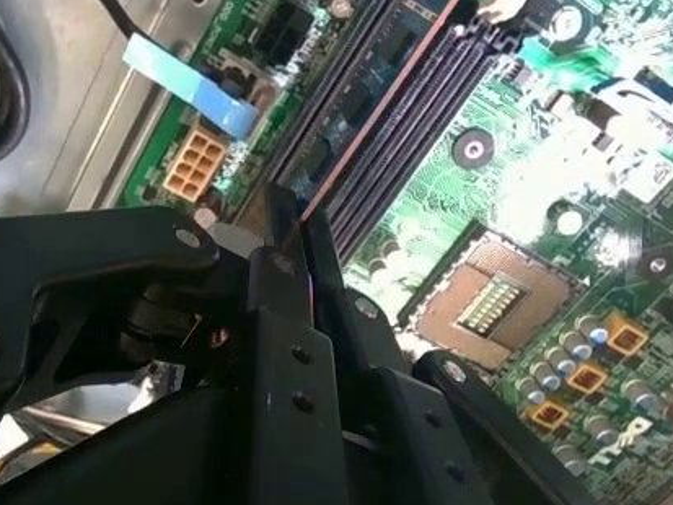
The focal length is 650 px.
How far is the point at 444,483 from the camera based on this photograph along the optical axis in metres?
0.080

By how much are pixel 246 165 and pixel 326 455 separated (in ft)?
0.368

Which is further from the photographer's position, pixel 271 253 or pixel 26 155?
pixel 26 155

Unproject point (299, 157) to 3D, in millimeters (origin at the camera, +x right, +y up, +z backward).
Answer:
(-10, 26, -174)

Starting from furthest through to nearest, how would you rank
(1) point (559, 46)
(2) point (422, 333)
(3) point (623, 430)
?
(3) point (623, 430) → (2) point (422, 333) → (1) point (559, 46)

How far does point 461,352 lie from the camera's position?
0.718 feet

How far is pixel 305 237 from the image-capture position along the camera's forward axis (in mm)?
146

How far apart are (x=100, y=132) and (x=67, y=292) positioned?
11.0 cm

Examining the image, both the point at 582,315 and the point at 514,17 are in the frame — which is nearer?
the point at 514,17

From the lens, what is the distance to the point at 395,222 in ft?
0.642

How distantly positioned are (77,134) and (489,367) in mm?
152

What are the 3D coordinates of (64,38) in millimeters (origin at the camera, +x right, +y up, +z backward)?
(-75, 60, -171)

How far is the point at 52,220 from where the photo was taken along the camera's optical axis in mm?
93

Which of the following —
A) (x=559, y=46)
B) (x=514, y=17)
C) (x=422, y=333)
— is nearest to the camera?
(x=514, y=17)

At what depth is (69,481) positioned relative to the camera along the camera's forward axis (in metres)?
0.063

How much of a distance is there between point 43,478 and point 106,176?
13.8cm

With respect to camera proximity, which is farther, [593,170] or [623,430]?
[623,430]

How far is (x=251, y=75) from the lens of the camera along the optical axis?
16.3 centimetres

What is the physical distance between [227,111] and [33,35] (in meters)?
0.066

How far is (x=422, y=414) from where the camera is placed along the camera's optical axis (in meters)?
0.093

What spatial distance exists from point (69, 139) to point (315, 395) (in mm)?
135

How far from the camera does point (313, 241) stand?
142 mm

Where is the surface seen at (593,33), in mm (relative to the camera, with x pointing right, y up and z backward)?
(67, 58, -176)
